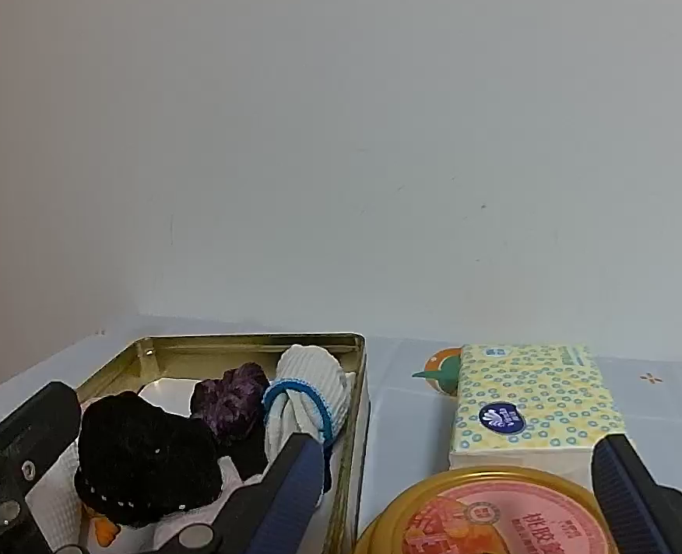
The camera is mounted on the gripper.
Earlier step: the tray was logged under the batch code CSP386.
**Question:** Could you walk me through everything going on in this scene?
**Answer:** A metal tray holding several soft fabric items, including a fuzzy black one and a crinkled purple one, sits on a pale covered surface against a plain wall. To its right are a patterned package and a round container with a gold-rimmed lid. Dark gripper fingers reach in from the bottom of the view.

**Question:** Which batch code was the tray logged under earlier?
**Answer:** The tray was logged under batch code CSP386.

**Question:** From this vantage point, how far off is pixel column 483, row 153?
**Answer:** 32.2 centimetres

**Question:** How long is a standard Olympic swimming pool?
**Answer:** 50 metres

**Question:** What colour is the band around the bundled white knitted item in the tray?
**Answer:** Blue

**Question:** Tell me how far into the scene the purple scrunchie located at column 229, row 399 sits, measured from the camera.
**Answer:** 25.9 centimetres

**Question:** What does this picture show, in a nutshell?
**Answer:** It shows a robot gripper's view of a tray of soft items beside a patterned package and a round lidded container.

